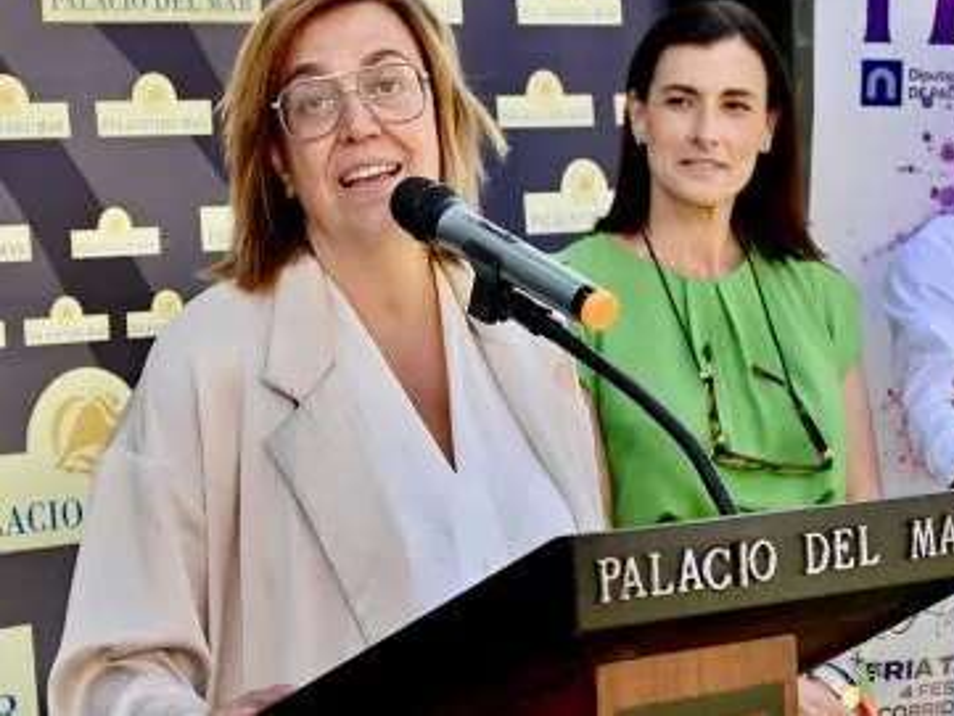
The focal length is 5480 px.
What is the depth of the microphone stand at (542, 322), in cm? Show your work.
Edge pixels: (472, 290), (735, 503)
True size across the line of sight ≈ 30.1 cm
Size in pixels = √((735 - 472)² + (503 - 290)²) = 338 px
Depth = focal length × true size / size in pixels = 5480 × 30.1 / 338 = 488.0 cm
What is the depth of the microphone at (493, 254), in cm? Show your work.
Edge pixels: (395, 187), (609, 327)
True size across the line of sight ≈ 22.7 cm
Size in pixels = √((609 - 395)² + (327 - 187)²) = 256 px
Depth = focal length × true size / size in pixels = 5480 × 22.7 / 256 = 485.9 cm
